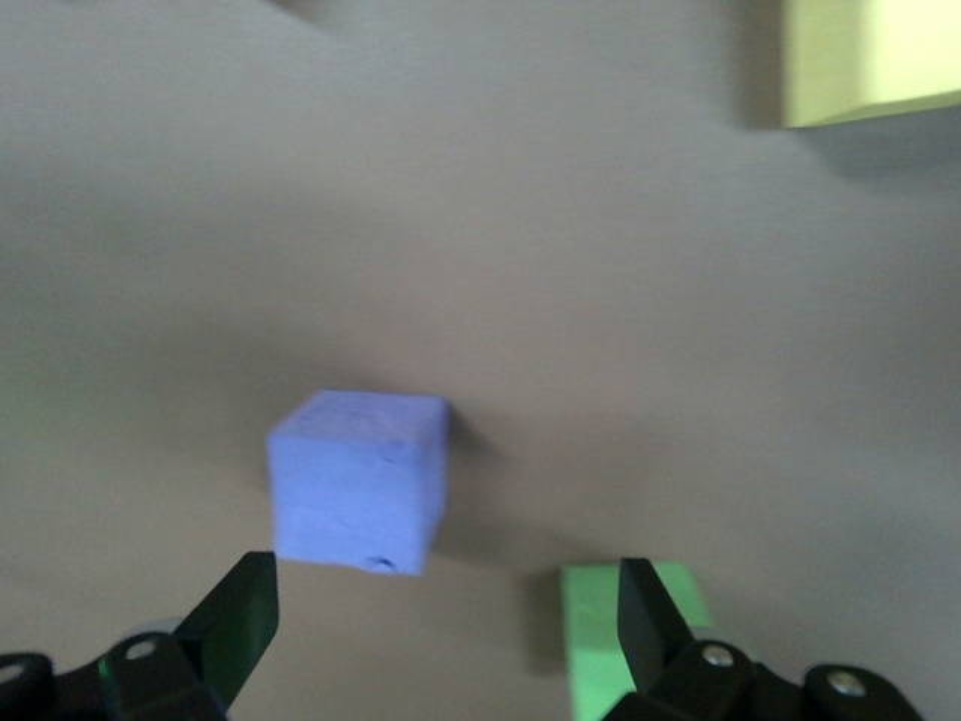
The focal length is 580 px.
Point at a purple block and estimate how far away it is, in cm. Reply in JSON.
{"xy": [355, 458], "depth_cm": 22.4}
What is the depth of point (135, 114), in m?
0.256
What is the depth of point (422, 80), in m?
0.241
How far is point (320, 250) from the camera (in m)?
0.265
